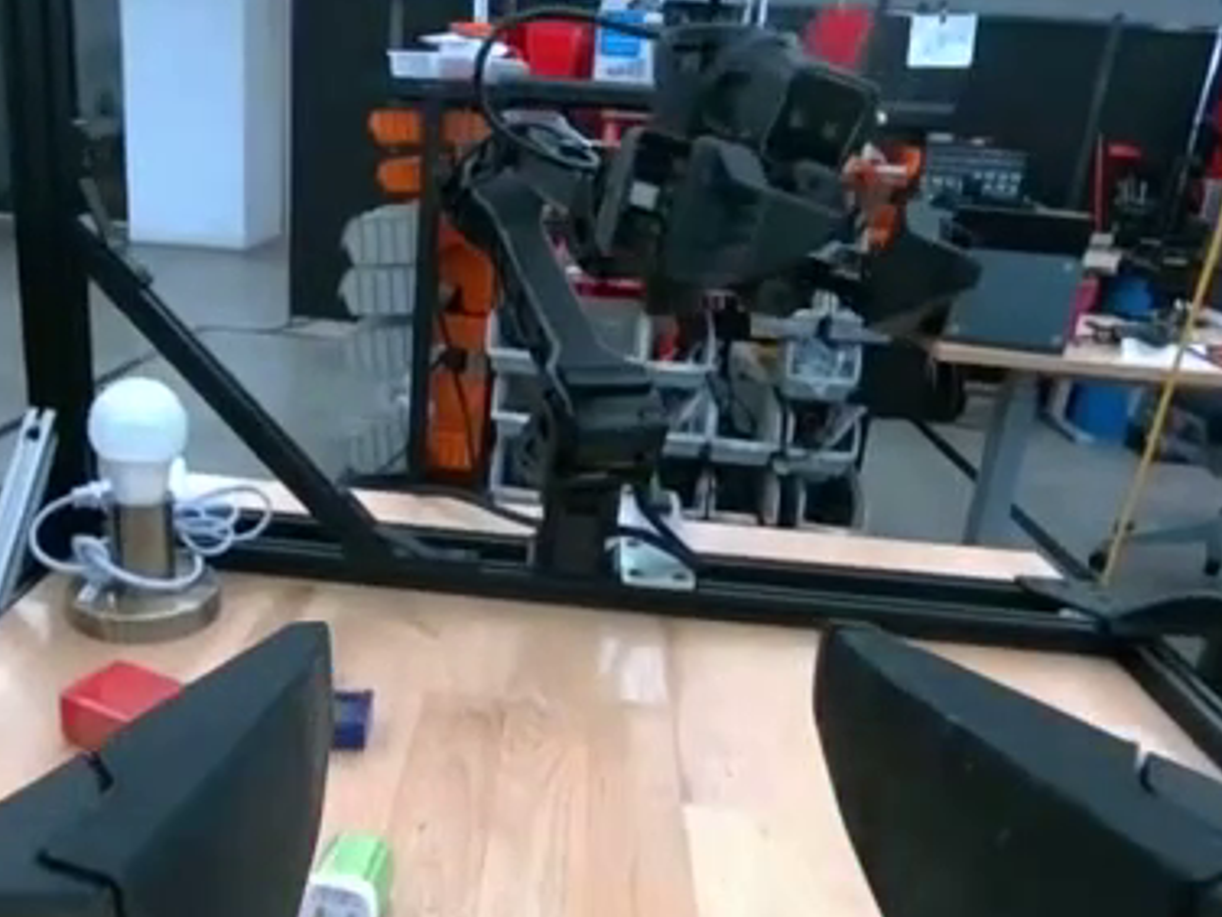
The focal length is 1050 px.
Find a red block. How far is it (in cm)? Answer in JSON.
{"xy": [121, 677], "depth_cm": 54.6}
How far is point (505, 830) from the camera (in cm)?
49.0
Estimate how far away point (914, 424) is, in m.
4.145
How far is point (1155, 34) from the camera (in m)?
4.298
